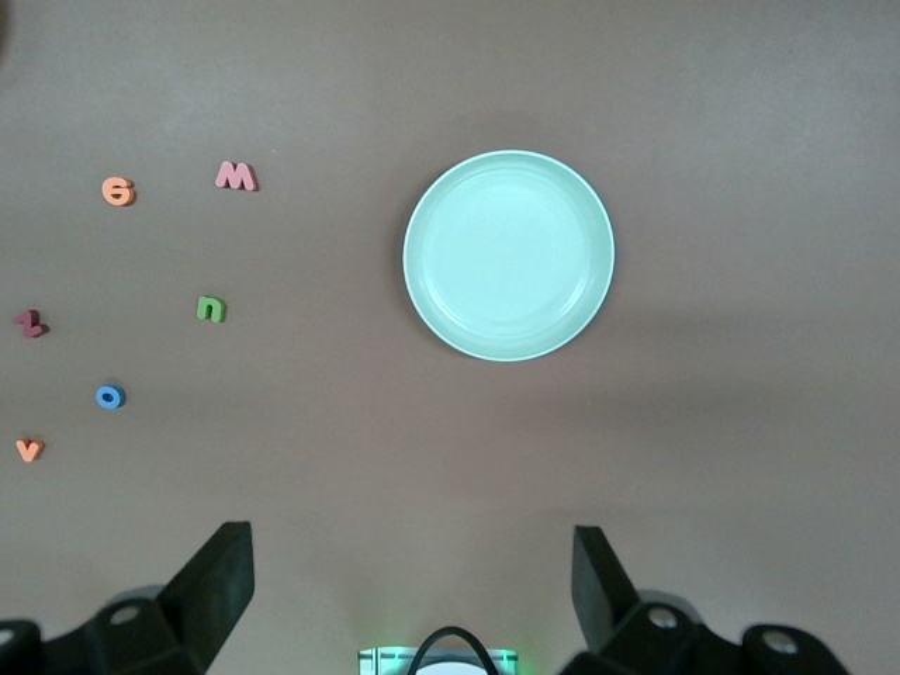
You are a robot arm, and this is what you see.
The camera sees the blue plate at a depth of fifty-three centimetres.
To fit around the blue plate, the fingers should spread twenty centimetres.
